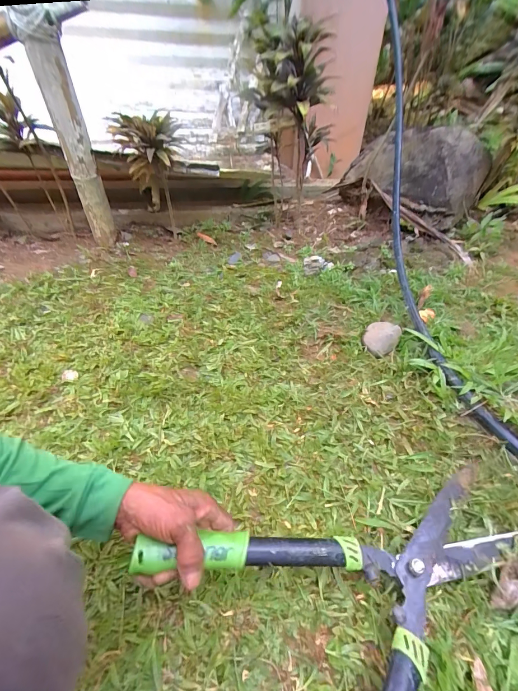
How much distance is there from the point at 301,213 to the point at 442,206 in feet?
1.57

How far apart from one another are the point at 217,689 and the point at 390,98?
2.81 meters

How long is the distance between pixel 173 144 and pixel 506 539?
1090mm

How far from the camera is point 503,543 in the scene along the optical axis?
430mm

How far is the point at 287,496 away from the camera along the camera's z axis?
1.640 feet

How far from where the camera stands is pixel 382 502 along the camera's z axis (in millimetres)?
483

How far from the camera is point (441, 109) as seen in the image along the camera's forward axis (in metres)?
2.20

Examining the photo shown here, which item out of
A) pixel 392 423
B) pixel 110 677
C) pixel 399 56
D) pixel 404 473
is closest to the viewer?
pixel 110 677

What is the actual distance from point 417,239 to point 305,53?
0.62 meters

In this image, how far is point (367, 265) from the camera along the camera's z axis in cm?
97.8

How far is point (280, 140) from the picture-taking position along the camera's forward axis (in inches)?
42.81

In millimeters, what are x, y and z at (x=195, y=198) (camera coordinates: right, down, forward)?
(-247, -568, 1259)

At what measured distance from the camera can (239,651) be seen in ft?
1.22

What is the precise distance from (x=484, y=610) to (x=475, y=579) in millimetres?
33

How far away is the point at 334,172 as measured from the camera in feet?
5.63

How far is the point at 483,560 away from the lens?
41.2 centimetres

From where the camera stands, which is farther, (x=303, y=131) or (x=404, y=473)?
(x=303, y=131)

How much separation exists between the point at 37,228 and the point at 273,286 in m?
0.85

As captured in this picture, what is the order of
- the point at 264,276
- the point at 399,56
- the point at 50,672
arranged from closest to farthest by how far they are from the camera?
the point at 50,672 → the point at 264,276 → the point at 399,56

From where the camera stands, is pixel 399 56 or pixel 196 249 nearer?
pixel 196 249

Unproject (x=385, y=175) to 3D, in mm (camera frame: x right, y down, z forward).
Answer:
(449, -605, 1164)

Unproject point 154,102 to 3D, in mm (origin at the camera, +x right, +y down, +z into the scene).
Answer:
(-342, -790, 1065)
